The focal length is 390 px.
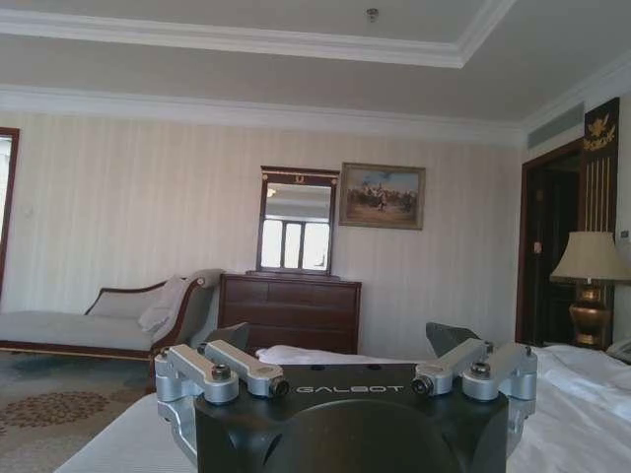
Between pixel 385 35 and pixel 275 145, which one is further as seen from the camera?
pixel 275 145

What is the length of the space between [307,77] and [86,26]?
1.59m

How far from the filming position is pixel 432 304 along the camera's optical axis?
370.9 centimetres

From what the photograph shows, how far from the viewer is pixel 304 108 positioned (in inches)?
146.23

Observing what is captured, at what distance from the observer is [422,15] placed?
245.0cm

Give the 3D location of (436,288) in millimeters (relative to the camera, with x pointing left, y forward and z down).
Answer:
(-1133, 3720, 442)

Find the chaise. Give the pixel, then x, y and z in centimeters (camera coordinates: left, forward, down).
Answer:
[100,319], at (186.5, 330.8, 66.6)

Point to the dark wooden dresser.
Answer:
(288,311)

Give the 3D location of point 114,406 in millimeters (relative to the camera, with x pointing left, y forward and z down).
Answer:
(1301, 2472, 1054)

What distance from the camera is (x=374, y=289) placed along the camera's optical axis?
370.4cm

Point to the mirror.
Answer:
(294, 220)

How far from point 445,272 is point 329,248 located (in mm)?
1134

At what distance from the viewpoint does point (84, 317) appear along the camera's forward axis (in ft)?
11.08

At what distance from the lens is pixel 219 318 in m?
3.16

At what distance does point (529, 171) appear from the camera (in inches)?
144.21

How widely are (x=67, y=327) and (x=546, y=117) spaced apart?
14.277 ft

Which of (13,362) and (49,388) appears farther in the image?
(13,362)

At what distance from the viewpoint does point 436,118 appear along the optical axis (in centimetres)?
379.5

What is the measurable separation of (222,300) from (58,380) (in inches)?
51.51
